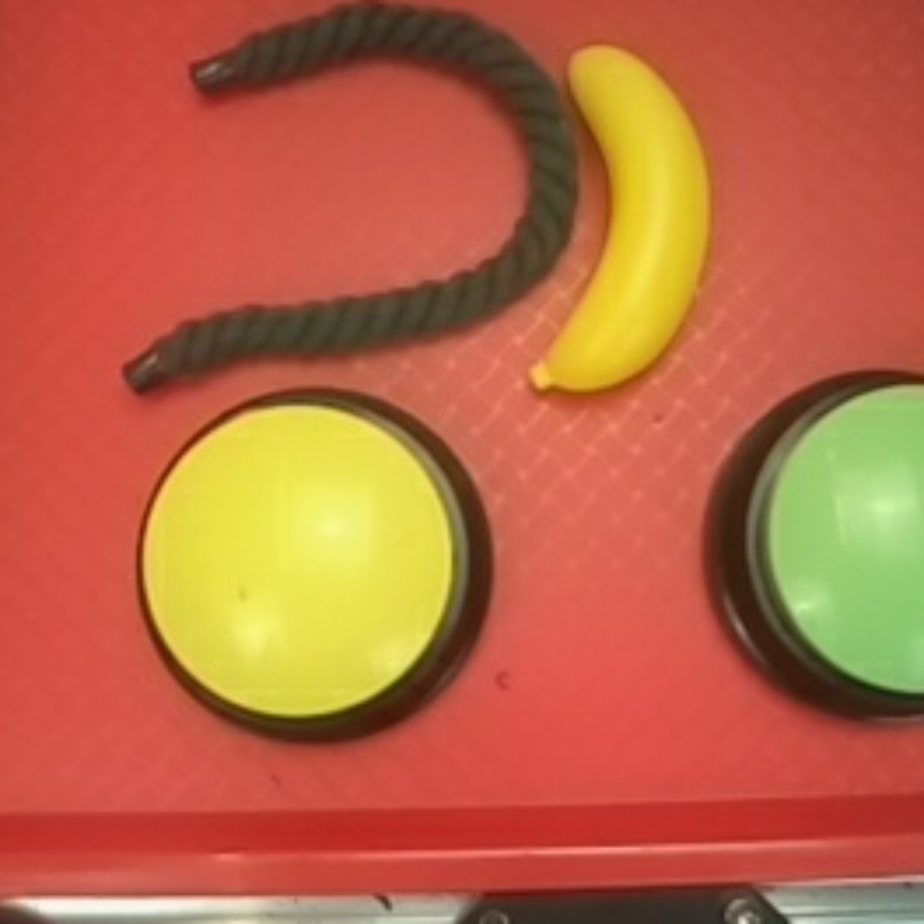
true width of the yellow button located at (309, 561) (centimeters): 7.1
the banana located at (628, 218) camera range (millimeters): 274
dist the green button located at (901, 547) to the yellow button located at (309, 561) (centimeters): 13.1
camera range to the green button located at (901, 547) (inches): 10.0
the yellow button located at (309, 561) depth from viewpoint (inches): 10.1
